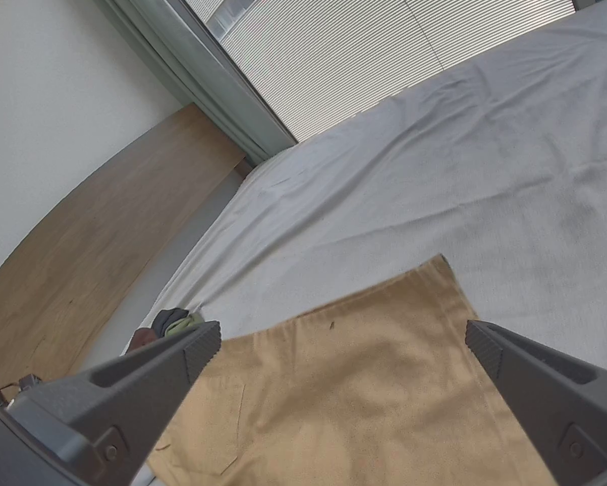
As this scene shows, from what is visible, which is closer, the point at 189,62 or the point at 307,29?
the point at 307,29

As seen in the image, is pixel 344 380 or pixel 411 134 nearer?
pixel 344 380

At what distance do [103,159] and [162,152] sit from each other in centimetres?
24.9

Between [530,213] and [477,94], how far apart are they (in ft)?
1.205

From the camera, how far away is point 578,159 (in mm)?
182

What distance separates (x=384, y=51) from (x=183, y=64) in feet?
2.857

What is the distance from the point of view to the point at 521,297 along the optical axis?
0.175 meters

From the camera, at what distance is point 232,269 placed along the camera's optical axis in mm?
621

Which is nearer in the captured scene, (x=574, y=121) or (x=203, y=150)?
(x=574, y=121)

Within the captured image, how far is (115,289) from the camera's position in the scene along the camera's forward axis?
2.725 feet

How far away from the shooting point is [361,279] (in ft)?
1.074

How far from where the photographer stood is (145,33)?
0.875 meters

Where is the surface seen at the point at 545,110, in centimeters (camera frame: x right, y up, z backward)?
(35.7, 18.3, -25.1)

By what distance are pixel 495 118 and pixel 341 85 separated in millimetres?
769

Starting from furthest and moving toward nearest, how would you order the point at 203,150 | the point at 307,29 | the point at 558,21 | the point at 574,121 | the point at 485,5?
the point at 203,150
the point at 307,29
the point at 485,5
the point at 558,21
the point at 574,121

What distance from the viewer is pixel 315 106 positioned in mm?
1054

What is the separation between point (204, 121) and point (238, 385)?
1221 millimetres

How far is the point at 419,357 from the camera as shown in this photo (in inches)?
8.32

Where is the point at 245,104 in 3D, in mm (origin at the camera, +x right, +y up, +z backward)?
(-276, 604, -1060)

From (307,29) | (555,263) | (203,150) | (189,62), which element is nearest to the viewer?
(555,263)

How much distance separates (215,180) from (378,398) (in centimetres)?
114.8

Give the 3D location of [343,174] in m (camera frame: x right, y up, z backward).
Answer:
(0.089, 0.153, -0.575)

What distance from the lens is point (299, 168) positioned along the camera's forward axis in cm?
83.2
